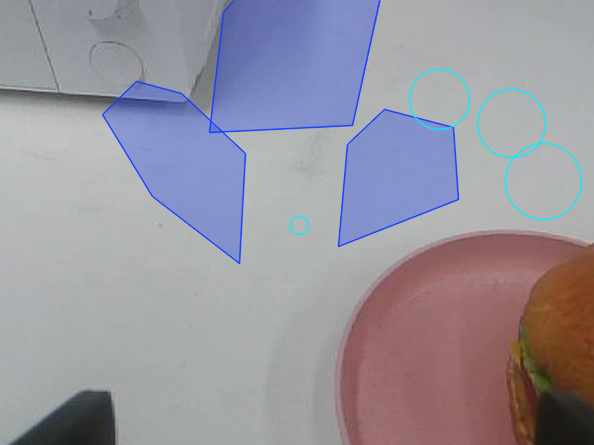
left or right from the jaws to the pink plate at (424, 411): right
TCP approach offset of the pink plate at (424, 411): 22 centimeters
